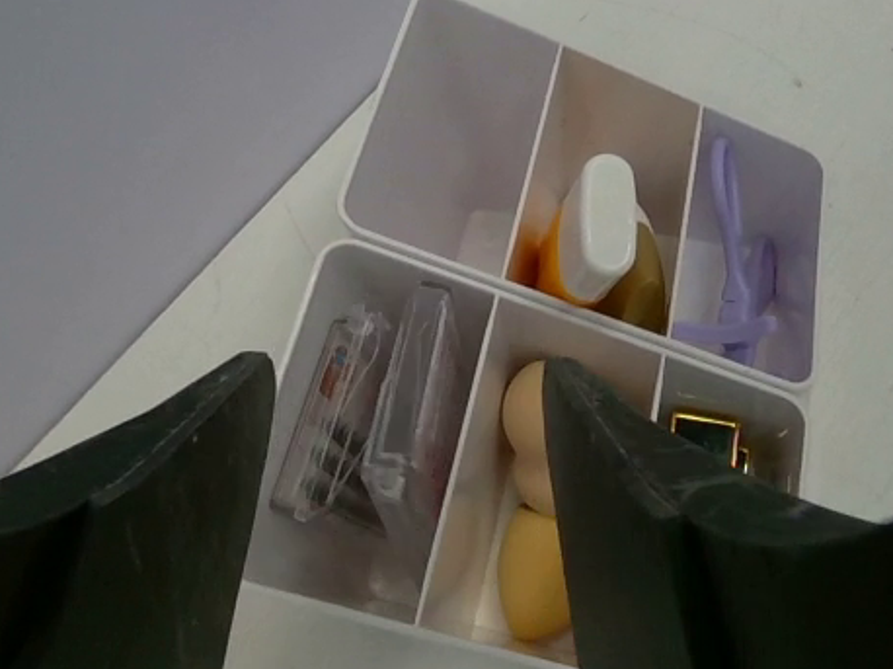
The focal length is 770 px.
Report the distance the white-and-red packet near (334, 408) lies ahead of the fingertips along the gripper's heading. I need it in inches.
1.3 inches
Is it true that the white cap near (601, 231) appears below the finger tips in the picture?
No
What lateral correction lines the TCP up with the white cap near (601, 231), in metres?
Right by 0.049 metres
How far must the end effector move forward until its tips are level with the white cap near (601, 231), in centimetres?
5.6 centimetres
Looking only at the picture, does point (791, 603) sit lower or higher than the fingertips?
Lower
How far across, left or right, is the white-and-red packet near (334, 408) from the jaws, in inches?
Left by 0.9 inches
